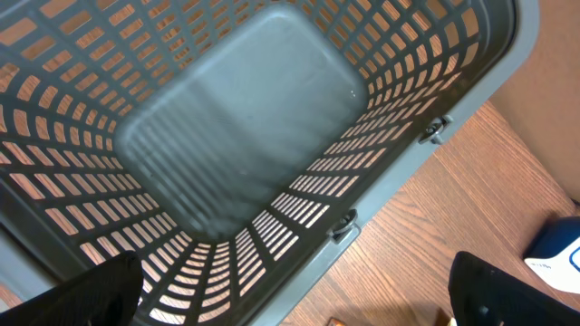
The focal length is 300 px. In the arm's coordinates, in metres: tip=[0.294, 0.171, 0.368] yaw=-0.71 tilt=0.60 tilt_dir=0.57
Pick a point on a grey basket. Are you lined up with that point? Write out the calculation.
Grey basket: pixel (220, 122)
Where the gripper would land, going straight down: (243, 212)
Error right in the image ≈ -0.038 m
Error up in the image ≈ 0.135 m
Image right, in the arm's axes = (cos(yaw), sin(yaw)) = (cos(-0.71), sin(-0.71)) = (0.758, -0.652)
Image up, in the arm's axes = (-sin(yaw), cos(yaw)) = (0.652, 0.758)
Move = error right × image right + error up × image up = -0.038 × (0.758, -0.652) + 0.135 × (0.652, 0.758) = (0.059, 0.127) m
Target = tip + move = (0.294, 0.171) + (0.059, 0.127) = (0.353, 0.298) m
Distance to move = √(0.059² + 0.127²) = 0.140 m
Lined up (within 0.02 m)? 0.140 ≥ 0.02, so no
